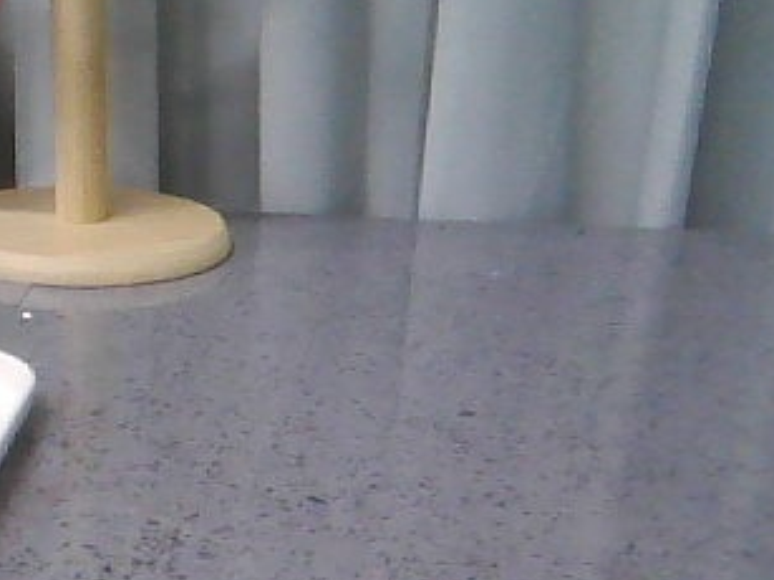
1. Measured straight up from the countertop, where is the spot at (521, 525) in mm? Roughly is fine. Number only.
0
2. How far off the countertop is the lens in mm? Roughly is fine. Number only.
162
